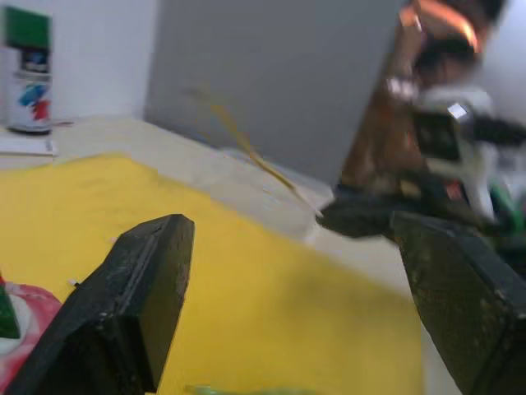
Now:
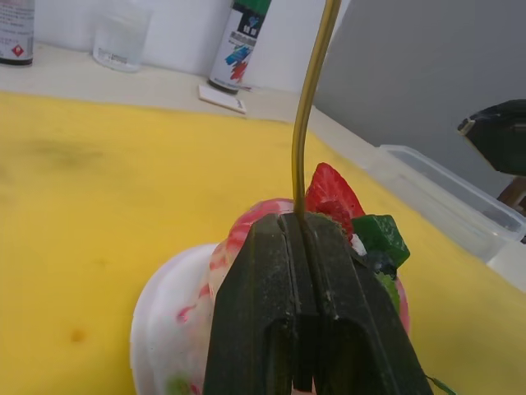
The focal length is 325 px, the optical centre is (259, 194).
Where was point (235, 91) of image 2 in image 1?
[46, 132]
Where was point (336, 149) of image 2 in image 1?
[164, 167]
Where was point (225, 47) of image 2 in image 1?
[13, 89]
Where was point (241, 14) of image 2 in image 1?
[19, 51]
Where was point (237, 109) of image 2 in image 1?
[45, 153]
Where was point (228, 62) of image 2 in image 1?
[24, 104]
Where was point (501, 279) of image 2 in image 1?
[313, 250]
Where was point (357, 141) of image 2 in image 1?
[196, 150]
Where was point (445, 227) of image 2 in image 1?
[267, 217]
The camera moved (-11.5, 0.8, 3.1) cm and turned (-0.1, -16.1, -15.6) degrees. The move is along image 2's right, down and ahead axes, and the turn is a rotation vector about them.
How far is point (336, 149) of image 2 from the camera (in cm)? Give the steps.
Same point in image 1: (164, 167)
Lens distortion: small
Corrected for the turn = (164, 167) rotated by (0.1, 16.1, 15.6) degrees = (267, 156)
Parallax in x = 267 − 336 = -69 px
Pixels from centre = 267 − 259 = 8 px
Depth = (focal length × move right − pixels from centre × move ahead) / parallax = (325 × (-11.5) − 8 × 3.1) / (-69) = (-3737.5 − 24.8) / (-69) = -3762.3 / (-69) = 54.5 cm
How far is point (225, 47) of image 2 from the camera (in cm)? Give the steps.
Same point in image 1: (13, 89)
Lens distortion: small
Corrected for the turn = (13, 89) rotated by (0.1, 16.1, 15.6) degrees = (163, 60)
Parallax in x = 163 − 225 = -62 px
Pixels from centre = 163 − 259 = -96 px
Depth = (focal length × move right − pixels from centre × move ahead) / parallax = (325 × (-11.5) − (-96) × 3.1) / (-62) = (-3737.5 − (-297.6)) / (-62) = -3439.9 / (-62) = 55.5 cm
